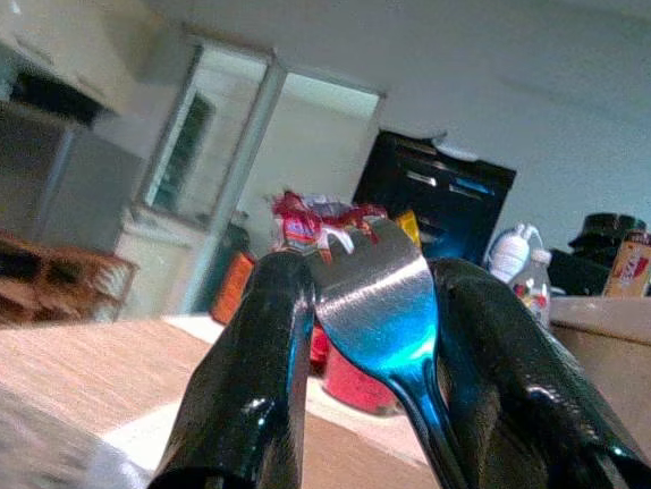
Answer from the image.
Tell me the distance between the camera and the silver fork at (379, 294). [cm] Answer in a sentence.
Answer:
That's 9.7 cm.
Estimate how far point (485, 362) lies from the silver fork at (379, 294) in the physical scene. [cm] Tell me briefly.
Answer:
About 3.4 cm.
How far back from the lens is point (507, 260), in cm? Answer in a sentence.
Answer:
I'd estimate 81.9 cm.
camera to point (407, 354) longer than camera to point (485, 362)? Yes or no?
Answer:
Yes.
Determine whether point (347, 393) is positioned farther from the camera than point (368, 241). Yes or no?
Answer:
Yes.
How far from the camera would you say point (62, 468) is, in cm? Answer in a sentence.
Answer:
I'd say 29.0 cm.
Camera distance of point (141, 361), in cm? Tell me briefly.
Answer:
Looks like 47.8 cm.
